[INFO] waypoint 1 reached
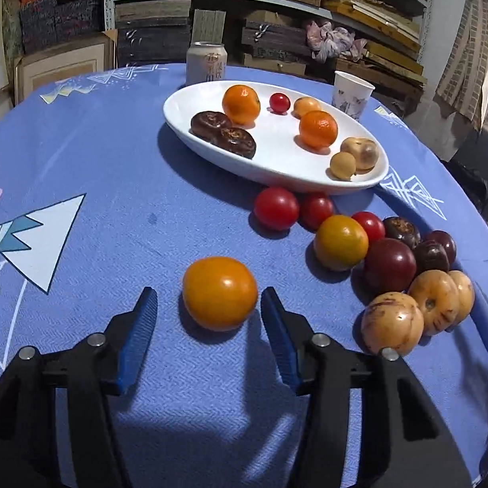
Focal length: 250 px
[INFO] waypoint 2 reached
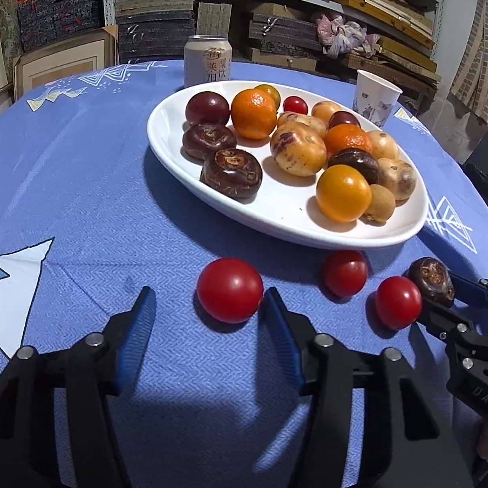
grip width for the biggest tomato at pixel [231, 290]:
3.0 cm
